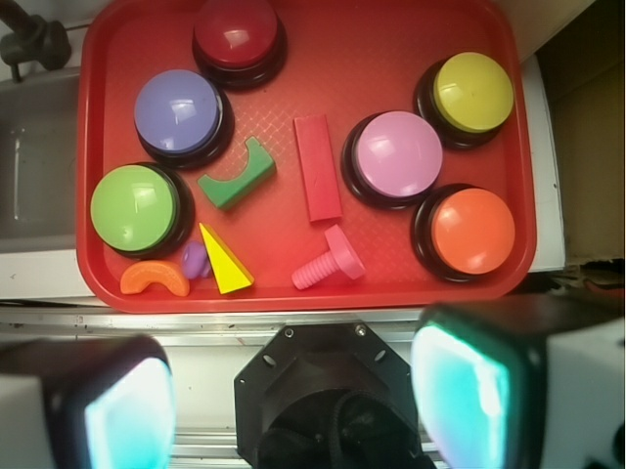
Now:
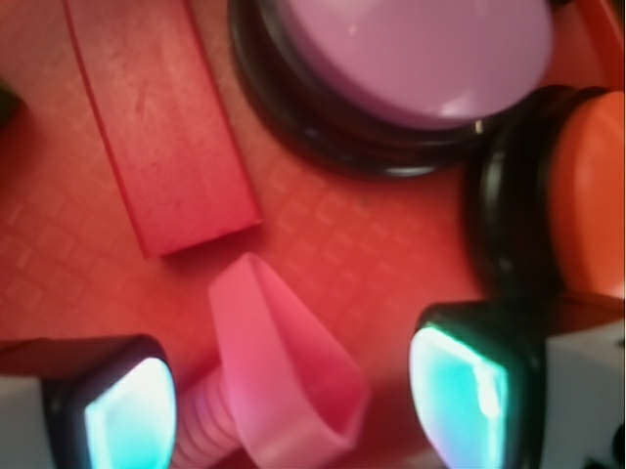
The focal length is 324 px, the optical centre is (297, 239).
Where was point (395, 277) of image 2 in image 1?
[382, 243]
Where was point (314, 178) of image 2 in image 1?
[360, 205]
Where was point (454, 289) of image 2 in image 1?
[404, 251]
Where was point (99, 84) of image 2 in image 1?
[305, 172]
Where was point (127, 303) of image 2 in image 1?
[298, 234]
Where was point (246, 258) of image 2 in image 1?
[336, 225]
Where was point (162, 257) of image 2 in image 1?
[310, 222]
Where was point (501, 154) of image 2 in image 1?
[422, 206]
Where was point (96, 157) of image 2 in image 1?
[296, 190]
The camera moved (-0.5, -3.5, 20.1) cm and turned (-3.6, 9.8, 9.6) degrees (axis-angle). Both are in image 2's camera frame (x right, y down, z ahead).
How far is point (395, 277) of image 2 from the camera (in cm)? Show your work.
Match in image 1: (382, 243)
Lens distortion: small
With the camera's turn undone = (382, 243) rotated by (3.6, -9.8, -9.6) degrees = (323, 214)
Parallax in x = 323 - 395 = -72 px
Pixels from centre = 323 - 297 = 26 px
Depth = (focal length * move right - pixels from centre * move ahead) / parallax = (324 * (-0.5) - 26 * 20.1) / (-72) = (-162 - 522.6) / (-72) = -684.6 / (-72) = 9.5 cm
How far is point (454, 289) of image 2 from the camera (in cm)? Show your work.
Match in image 1: (404, 251)
Lens distortion: small
With the camera's turn undone = (404, 251) rotated by (3.6, -9.8, -9.6) degrees = (344, 218)
Parallax in x = 344 - 454 = -110 px
Pixels from centre = 344 - 297 = 47 px
Depth = (focal length * move right - pixels from centre * move ahead) / parallax = (324 * (-0.5) - 47 * 20.1) / (-110) = (-162 - 944.7) / (-110) = -1106.7 / (-110) = 10.1 cm
